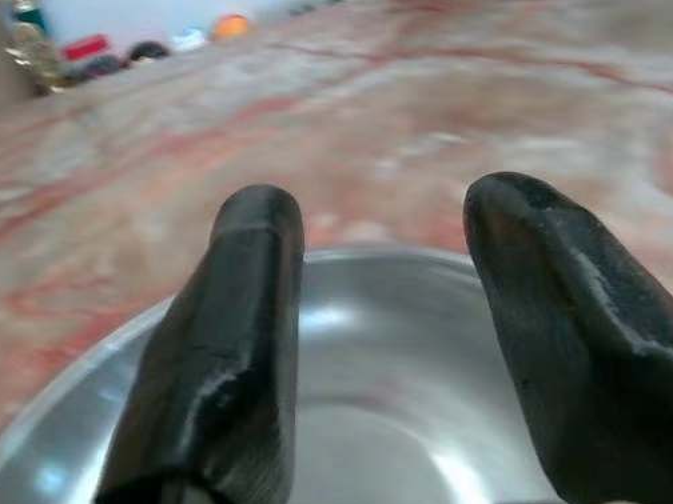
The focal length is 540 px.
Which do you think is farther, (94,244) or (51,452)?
(94,244)

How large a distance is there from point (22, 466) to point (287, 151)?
0.836 feet

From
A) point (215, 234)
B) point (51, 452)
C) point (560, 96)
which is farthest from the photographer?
point (560, 96)

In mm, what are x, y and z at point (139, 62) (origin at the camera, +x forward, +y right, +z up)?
(1313, -494, 477)

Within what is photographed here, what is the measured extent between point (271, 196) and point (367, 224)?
16.9 cm

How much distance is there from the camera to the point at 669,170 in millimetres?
237

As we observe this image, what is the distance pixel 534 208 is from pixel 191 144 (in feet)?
1.307

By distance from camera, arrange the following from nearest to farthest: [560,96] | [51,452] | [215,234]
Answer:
1. [215,234]
2. [51,452]
3. [560,96]

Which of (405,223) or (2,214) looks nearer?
(405,223)

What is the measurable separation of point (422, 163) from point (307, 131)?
0.121 meters

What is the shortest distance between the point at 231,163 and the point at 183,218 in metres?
0.073

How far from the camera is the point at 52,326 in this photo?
25.4 cm

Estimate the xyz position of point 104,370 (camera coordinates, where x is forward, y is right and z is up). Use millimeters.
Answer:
(173, -75, -38)

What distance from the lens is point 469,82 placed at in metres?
0.398

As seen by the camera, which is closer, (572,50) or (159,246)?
(159,246)

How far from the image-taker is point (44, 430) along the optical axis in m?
0.161

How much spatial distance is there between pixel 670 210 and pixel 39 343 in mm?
279

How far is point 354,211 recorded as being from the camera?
272mm

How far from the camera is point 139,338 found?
0.179m

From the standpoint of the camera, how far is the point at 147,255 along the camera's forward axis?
28.9 centimetres

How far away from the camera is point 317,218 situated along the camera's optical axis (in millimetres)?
276

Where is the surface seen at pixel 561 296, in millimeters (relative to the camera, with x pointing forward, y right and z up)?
(66, 27, -5)

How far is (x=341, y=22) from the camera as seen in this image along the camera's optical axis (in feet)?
2.469
